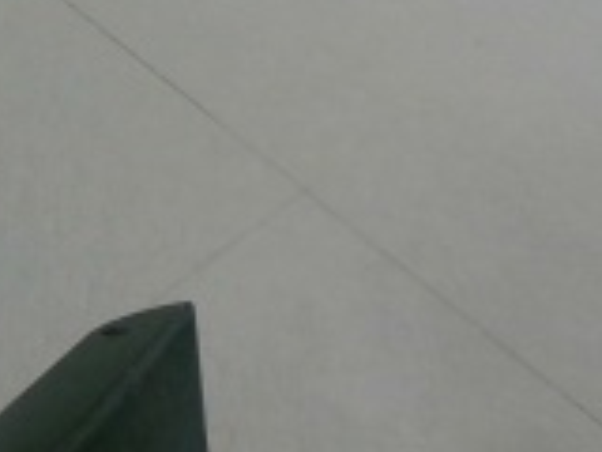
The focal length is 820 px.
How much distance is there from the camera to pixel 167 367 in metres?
0.089

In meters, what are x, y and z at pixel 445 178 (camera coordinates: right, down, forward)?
(0.031, -0.010, 0.174)

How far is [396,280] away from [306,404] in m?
0.031

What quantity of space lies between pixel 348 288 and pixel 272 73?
64 mm

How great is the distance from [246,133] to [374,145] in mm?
29

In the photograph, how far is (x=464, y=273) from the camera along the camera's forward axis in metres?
0.159

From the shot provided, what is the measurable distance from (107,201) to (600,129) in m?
0.108

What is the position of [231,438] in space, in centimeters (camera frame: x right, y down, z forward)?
(-1.2, 3.7, 14.3)

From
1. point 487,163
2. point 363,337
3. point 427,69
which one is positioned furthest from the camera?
point 427,69

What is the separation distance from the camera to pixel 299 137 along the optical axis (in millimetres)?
186

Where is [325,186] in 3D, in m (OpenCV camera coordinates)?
(0.006, -0.008, 0.176)

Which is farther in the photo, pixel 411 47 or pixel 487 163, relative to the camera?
pixel 411 47

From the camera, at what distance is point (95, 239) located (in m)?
0.174

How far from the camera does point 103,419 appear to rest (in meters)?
0.074

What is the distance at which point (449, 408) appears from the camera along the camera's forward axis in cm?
14.1

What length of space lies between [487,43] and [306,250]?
0.074 metres

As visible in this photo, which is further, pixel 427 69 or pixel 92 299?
pixel 427 69

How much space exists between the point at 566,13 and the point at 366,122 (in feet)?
0.204

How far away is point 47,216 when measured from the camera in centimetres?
18.0

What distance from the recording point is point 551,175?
17.2 centimetres

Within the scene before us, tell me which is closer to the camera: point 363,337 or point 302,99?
point 363,337

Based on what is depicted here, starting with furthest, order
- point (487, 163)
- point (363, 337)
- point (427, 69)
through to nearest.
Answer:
point (427, 69) → point (487, 163) → point (363, 337)

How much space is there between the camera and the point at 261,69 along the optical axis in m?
0.201
